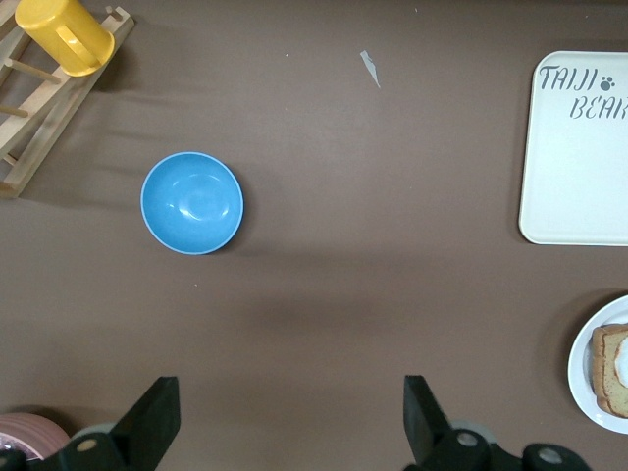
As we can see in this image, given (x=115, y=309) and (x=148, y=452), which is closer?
(x=148, y=452)

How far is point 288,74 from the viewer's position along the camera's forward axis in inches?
20.56

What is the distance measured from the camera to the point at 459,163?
538 mm

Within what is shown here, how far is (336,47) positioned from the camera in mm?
517

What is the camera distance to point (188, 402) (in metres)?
0.590

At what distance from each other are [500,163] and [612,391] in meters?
0.358

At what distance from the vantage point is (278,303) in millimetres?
567

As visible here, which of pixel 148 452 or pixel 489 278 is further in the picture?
pixel 489 278

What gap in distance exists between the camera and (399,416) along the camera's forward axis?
591mm

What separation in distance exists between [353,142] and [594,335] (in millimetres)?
448

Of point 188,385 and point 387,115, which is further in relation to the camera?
point 188,385

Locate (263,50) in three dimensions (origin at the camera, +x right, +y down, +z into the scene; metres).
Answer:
(-0.074, -0.259, 0.518)

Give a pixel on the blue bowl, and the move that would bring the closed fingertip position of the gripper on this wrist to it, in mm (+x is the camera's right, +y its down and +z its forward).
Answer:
[191,202], offset (-166, -115, 370)

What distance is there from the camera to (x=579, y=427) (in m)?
0.595

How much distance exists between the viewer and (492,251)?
55.6 cm

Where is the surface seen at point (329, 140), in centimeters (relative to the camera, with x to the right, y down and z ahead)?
(1.7, -13.9, 53.5)

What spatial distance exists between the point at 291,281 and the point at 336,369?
0.505 feet

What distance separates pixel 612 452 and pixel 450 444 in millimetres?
718

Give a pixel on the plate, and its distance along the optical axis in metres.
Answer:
(581, 373), 0.563 metres
